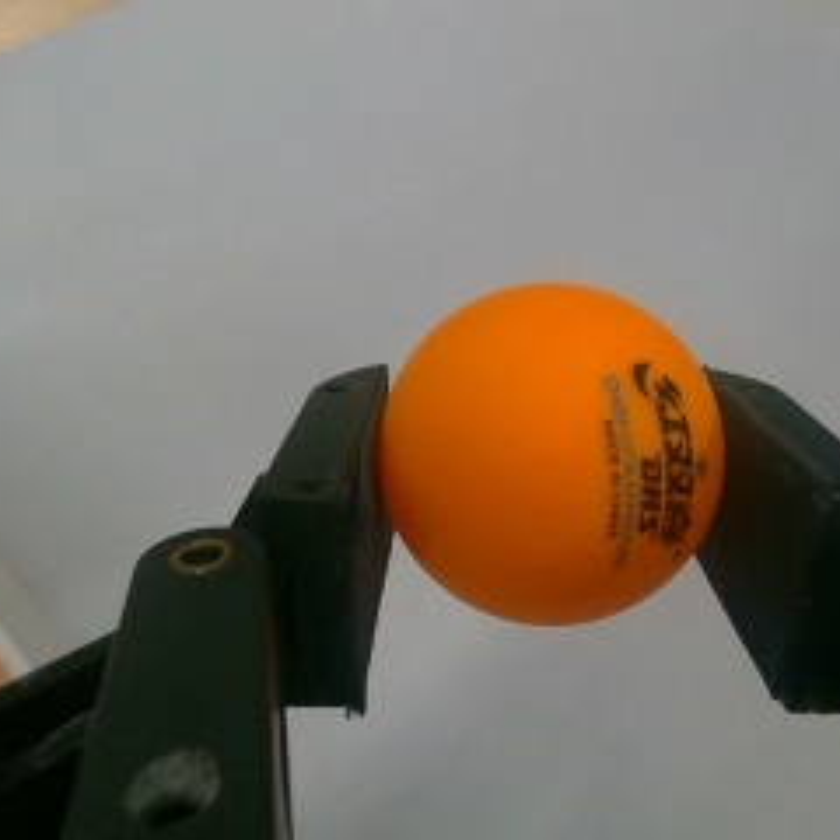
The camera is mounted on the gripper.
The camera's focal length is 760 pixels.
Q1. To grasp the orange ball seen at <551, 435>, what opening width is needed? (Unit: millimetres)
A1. approx. 41 mm

